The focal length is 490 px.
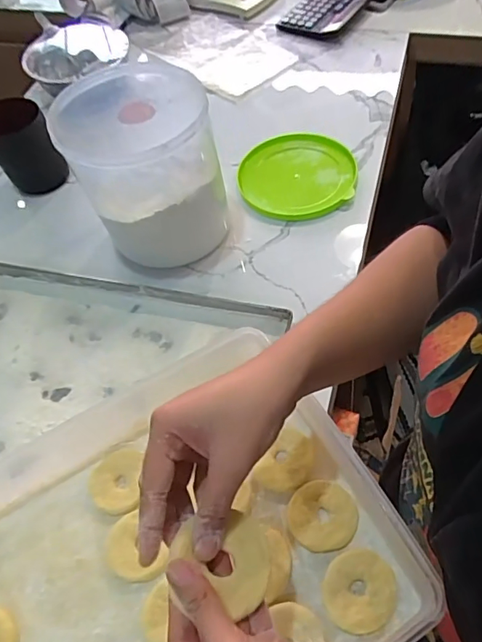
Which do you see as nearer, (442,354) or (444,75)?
(442,354)

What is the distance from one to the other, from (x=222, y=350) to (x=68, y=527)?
0.684 ft

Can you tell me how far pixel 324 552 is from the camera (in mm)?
376

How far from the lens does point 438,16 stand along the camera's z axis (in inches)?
33.90

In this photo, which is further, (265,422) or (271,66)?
(271,66)

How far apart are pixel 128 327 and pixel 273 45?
0.58 meters

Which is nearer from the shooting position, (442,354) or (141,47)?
(442,354)

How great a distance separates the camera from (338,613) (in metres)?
0.34

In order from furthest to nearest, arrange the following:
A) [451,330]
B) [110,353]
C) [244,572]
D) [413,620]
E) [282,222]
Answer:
[282,222], [110,353], [413,620], [244,572], [451,330]

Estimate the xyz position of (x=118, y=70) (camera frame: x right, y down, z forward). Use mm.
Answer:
(-127, -267, 590)

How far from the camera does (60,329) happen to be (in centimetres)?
59.5

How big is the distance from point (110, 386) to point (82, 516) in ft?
0.46

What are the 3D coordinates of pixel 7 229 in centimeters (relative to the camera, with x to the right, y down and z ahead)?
(-30.2, -11.3, 71.5)

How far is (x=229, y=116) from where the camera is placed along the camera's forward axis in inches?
32.66

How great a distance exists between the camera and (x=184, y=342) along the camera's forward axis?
0.56m

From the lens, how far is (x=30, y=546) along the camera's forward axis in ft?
1.44

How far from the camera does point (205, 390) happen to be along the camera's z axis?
298 mm

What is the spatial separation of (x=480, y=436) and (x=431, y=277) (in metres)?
0.15

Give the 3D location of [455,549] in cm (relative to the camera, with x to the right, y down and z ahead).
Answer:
(10.4, 11.1, 21.4)

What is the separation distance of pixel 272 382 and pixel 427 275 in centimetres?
14.0

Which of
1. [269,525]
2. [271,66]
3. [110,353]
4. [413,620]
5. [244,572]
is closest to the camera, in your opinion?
[244,572]

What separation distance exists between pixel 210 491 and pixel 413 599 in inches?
7.97

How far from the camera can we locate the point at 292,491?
0.41 metres
